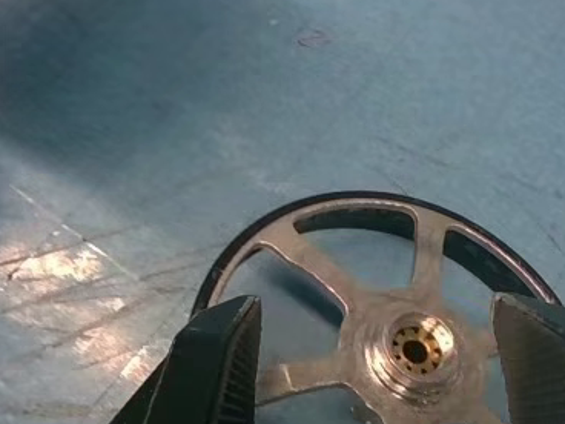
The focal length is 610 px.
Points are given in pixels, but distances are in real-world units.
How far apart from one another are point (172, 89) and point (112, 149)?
1.02 inches

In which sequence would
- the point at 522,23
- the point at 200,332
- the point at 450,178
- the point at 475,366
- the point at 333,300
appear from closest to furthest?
the point at 200,332, the point at 475,366, the point at 333,300, the point at 450,178, the point at 522,23

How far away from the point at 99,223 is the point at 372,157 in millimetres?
76

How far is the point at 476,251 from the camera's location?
152 mm

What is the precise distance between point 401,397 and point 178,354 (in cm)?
6.0

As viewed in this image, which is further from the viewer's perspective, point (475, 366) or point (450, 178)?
point (450, 178)

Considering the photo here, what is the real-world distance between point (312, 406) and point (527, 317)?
0.059 meters

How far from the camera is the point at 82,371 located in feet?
0.467

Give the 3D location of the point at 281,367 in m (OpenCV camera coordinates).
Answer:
(0.000, 0.034, 0.130)

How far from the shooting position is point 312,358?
12.7 cm

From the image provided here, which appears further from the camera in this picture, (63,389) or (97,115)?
(97,115)

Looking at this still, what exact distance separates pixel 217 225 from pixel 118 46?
6.8 cm

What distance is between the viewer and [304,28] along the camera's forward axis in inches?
7.65

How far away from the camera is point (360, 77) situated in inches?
7.32

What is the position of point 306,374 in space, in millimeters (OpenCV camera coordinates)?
(5, 34, 126)

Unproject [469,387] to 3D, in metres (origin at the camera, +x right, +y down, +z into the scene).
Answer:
(0.039, 0.036, 0.123)

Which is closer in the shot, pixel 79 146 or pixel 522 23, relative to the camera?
pixel 79 146

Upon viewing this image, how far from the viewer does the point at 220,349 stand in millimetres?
79

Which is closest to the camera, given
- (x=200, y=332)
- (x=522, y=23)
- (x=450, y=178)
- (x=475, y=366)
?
(x=200, y=332)

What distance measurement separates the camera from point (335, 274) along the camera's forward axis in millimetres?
140

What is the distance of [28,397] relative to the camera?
0.456 feet

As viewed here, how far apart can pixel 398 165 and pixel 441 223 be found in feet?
0.085

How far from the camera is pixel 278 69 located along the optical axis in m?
0.187
